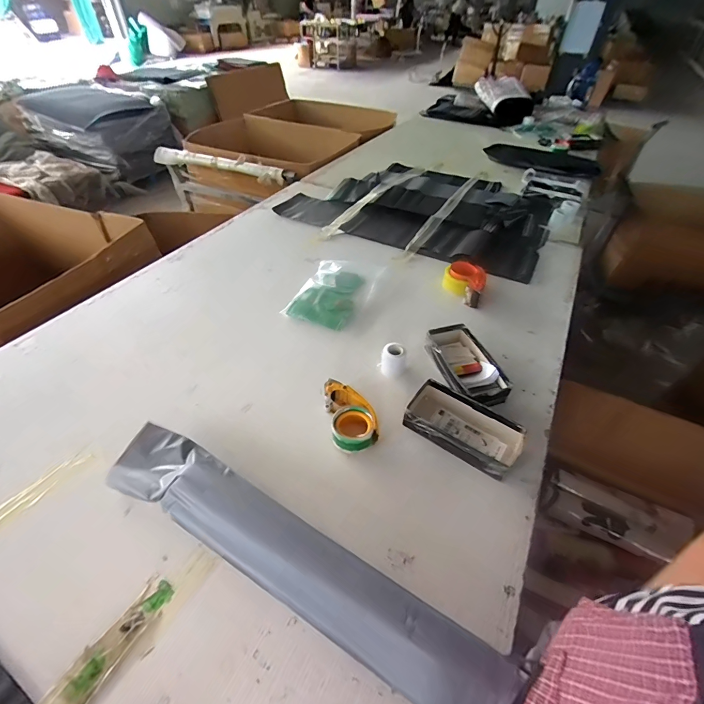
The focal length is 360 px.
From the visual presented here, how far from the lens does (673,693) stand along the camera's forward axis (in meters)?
0.21

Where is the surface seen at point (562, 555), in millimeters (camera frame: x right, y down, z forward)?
(649, 629, 1117)

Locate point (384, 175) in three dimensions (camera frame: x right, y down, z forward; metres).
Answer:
(0.164, -0.883, 1.812)

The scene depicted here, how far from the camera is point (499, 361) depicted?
92.0 cm

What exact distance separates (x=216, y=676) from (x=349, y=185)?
68.71 inches

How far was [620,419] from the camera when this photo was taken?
3.852 ft

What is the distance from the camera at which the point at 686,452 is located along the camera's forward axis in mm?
1147

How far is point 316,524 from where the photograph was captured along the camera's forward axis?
1.937 feet

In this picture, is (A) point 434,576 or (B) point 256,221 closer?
(A) point 434,576

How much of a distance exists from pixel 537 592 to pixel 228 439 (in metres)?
1.00

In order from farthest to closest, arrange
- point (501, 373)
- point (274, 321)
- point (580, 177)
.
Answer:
point (580, 177) > point (274, 321) > point (501, 373)

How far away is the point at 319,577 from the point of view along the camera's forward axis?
1.604 feet

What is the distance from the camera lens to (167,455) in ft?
2.16

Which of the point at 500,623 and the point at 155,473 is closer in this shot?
the point at 500,623

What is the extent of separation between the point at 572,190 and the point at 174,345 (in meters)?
1.80

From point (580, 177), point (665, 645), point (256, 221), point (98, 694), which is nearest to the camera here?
point (665, 645)

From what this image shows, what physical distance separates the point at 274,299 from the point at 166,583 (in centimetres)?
71.0

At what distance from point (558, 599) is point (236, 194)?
2479mm

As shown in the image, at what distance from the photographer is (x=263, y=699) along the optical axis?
0.46 metres

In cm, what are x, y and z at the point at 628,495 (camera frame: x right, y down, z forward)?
(95.8, 49.9, 125.6)

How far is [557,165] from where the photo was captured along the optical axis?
1930 mm

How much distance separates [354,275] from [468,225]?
23.09 inches
